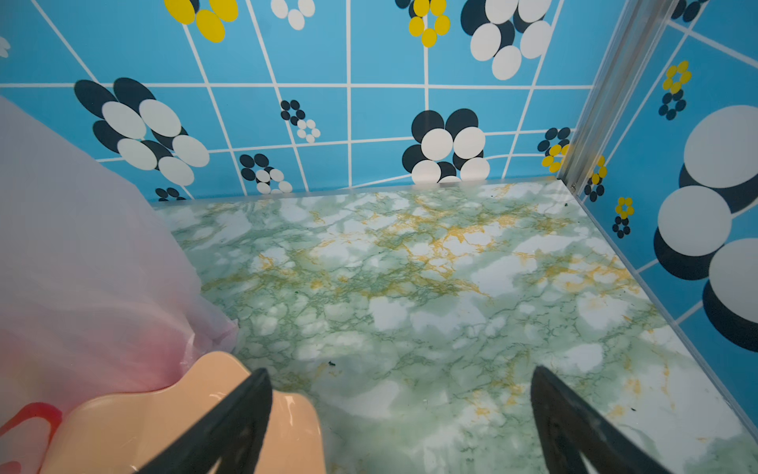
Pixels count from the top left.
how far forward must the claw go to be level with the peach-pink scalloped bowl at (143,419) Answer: 6.9 cm
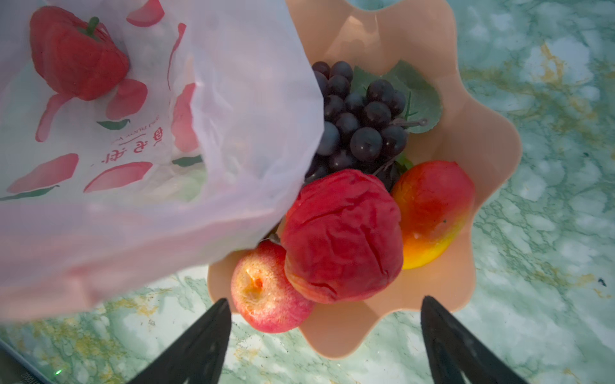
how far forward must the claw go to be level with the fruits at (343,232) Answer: 1.7 cm
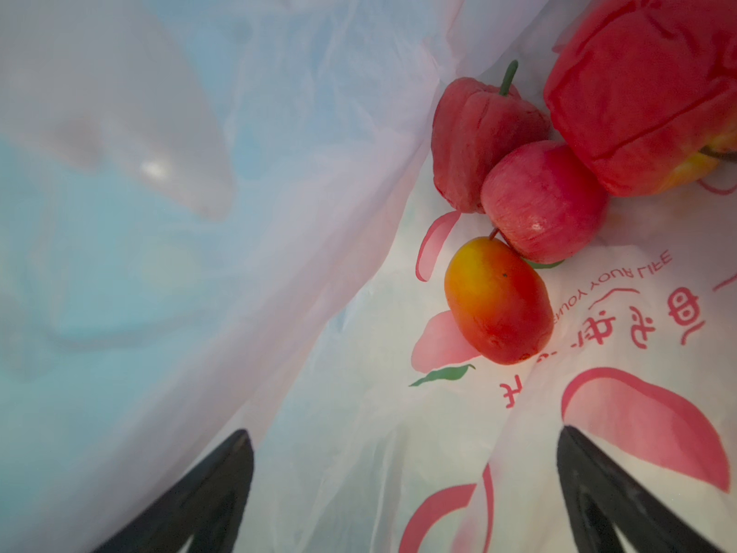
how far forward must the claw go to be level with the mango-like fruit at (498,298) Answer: 7.3 cm
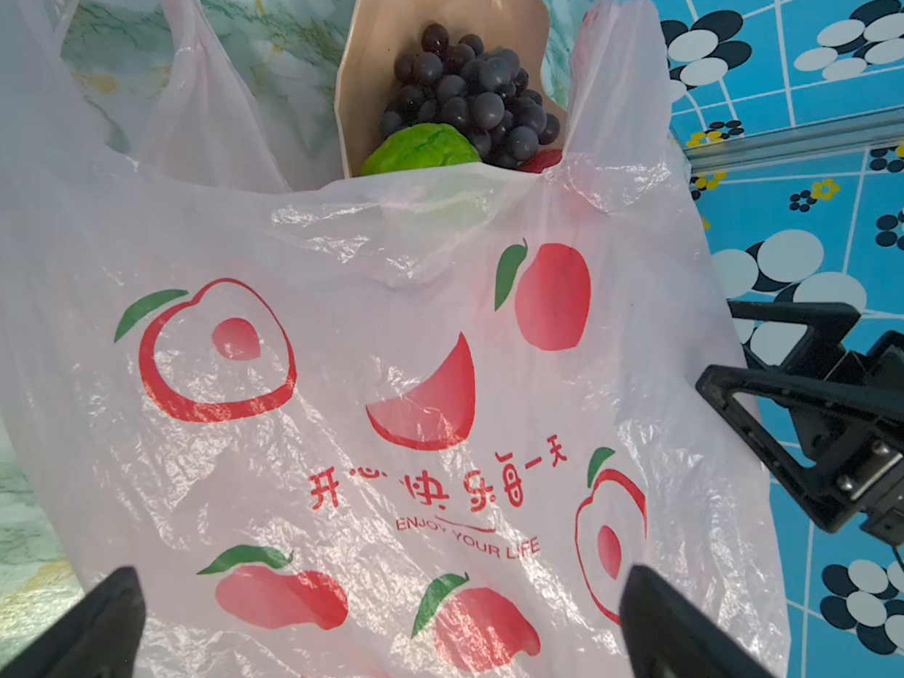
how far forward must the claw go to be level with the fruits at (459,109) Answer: 23.6 cm
